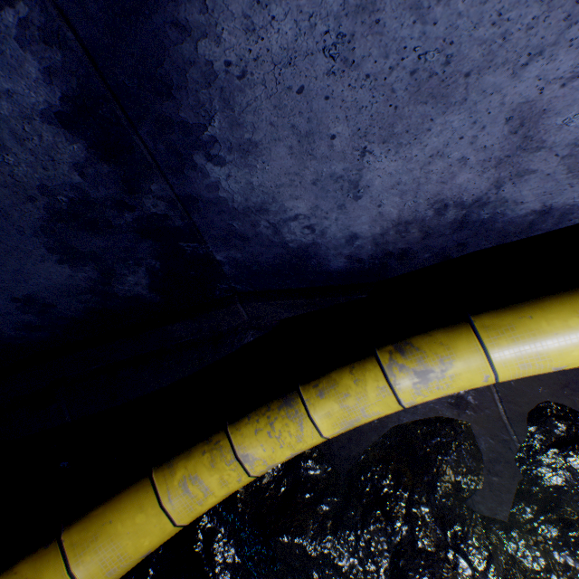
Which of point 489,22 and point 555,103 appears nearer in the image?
point 489,22

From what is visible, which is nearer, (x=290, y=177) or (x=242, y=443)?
(x=290, y=177)

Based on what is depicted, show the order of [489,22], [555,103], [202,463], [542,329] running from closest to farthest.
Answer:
[489,22] < [555,103] < [542,329] < [202,463]

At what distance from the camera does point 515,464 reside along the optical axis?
1.68 meters

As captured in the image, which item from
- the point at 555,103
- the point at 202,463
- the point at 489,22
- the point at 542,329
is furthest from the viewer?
the point at 202,463

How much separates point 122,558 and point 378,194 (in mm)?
2142

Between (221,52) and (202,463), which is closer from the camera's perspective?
(221,52)

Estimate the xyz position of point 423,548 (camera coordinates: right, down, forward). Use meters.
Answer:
(0.69, 1.33, 1.48)

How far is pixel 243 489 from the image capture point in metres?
1.72

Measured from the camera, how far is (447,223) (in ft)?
4.81

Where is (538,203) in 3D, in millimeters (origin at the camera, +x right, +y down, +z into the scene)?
(1137, -394, 1320)

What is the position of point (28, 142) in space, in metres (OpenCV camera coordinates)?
(-0.97, -0.55, 1.08)

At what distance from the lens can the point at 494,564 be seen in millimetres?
1438

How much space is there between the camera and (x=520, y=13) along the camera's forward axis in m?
0.81

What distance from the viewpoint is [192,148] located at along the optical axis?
1.19 metres

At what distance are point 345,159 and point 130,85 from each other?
821 millimetres

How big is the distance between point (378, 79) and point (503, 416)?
1982 mm

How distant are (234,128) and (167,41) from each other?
31 centimetres

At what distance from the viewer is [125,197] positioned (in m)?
1.34

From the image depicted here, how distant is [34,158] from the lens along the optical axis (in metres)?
1.13

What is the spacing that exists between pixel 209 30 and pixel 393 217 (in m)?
1.05

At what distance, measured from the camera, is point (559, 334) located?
1.21 meters

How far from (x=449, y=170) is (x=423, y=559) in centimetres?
189
